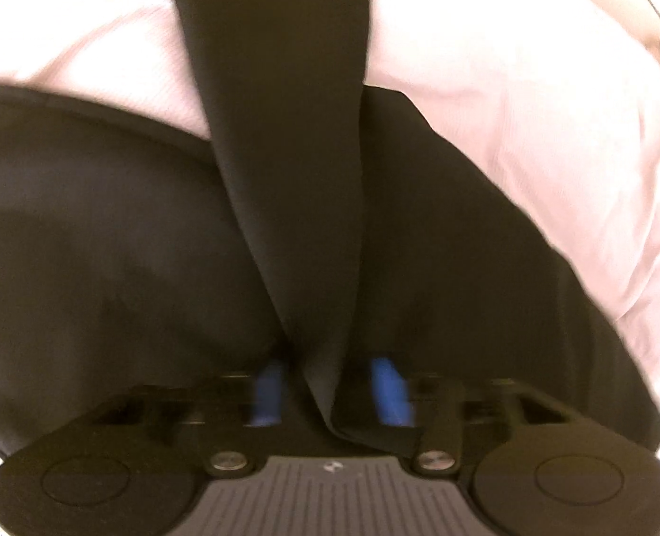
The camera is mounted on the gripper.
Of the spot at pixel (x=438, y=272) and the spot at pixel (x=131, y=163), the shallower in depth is the spot at pixel (x=131, y=163).
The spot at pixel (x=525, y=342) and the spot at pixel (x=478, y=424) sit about 5.1 inches from each other.
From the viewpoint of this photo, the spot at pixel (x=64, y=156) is 5.4 inches away.
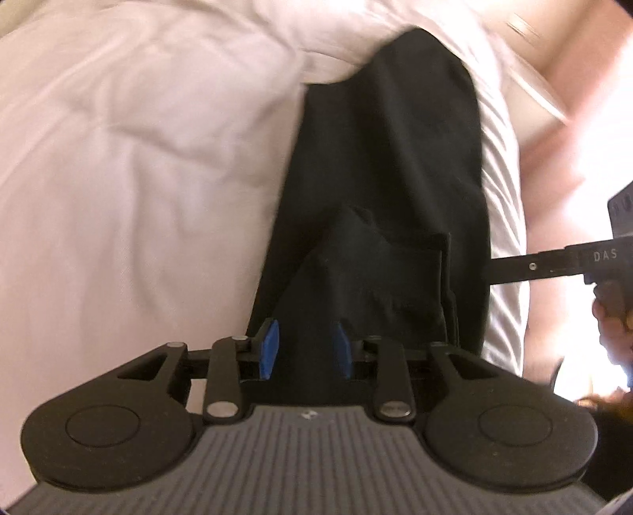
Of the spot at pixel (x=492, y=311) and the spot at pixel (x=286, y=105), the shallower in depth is the spot at pixel (x=492, y=311).
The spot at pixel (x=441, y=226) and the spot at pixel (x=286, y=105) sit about 9.6 inches from each other.
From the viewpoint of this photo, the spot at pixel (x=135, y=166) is 10.5 inches away.
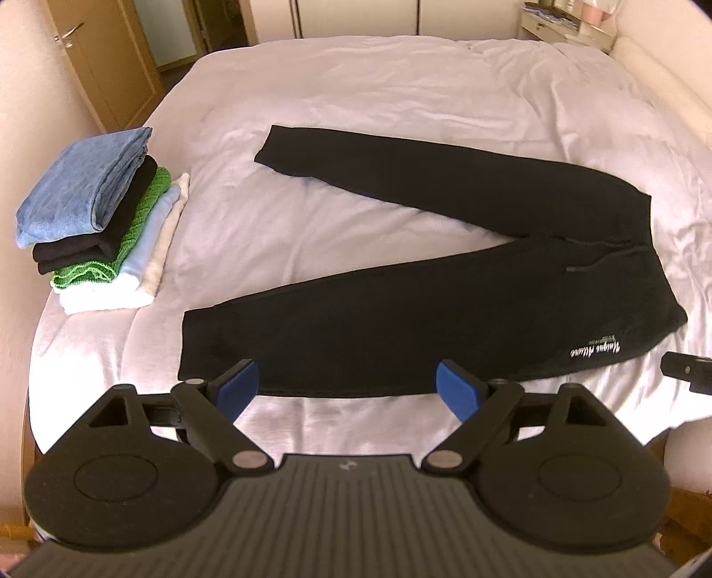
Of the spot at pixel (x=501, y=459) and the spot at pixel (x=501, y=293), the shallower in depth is the spot at pixel (x=501, y=459).
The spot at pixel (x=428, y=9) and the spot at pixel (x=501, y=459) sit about 94.1 inches from each other.
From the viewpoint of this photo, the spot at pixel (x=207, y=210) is 23.1 inches away.
